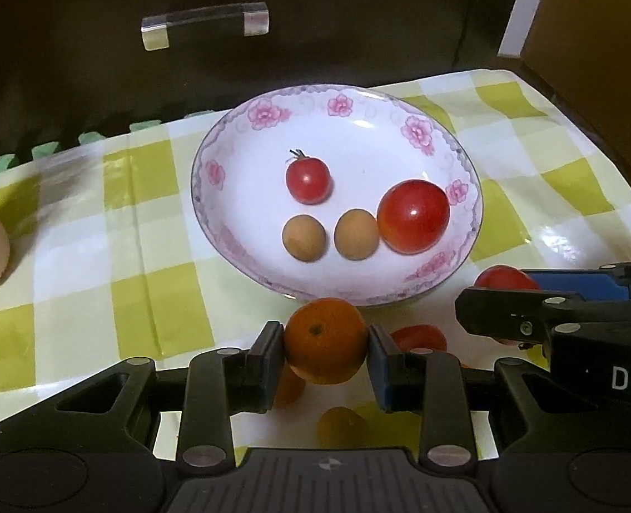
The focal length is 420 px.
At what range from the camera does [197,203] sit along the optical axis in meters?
0.232

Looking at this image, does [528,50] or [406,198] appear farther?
[528,50]

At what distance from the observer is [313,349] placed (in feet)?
0.463

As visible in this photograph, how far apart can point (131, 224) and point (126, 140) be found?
8.5 cm

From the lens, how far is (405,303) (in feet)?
0.810

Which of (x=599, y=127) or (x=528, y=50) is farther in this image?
(x=528, y=50)

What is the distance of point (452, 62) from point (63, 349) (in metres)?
0.396

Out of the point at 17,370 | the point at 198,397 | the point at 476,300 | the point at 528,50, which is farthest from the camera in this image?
the point at 528,50

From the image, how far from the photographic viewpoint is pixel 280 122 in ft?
0.982

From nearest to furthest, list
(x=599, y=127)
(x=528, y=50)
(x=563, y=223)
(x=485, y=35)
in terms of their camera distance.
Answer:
(x=563, y=223), (x=485, y=35), (x=599, y=127), (x=528, y=50)

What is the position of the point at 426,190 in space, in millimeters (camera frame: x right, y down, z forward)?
(63, -38, 231)

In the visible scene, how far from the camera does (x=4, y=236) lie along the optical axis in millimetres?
226

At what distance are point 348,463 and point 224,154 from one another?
24.2 centimetres

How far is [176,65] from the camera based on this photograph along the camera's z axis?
0.286m

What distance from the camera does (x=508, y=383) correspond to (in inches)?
3.26

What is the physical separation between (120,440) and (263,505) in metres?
0.029

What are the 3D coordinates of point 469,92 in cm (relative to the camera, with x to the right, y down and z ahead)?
(14.5, -15.5, 35.4)

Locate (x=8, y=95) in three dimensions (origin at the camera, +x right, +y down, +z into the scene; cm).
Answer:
(-24.6, -12.3, 24.6)

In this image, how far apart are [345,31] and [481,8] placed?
0.430 ft

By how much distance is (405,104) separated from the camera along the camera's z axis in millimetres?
296

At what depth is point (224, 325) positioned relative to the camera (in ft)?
0.756

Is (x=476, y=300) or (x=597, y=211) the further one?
(x=597, y=211)

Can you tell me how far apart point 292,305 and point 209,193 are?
8.4 cm
